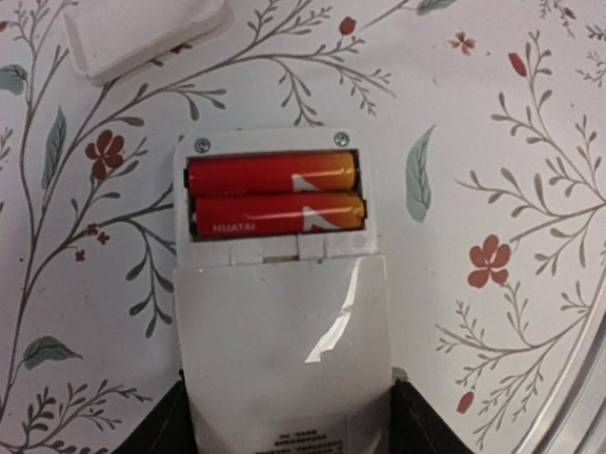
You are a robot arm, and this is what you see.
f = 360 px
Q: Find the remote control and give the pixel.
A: 286,339
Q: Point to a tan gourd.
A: No tan gourd visible.
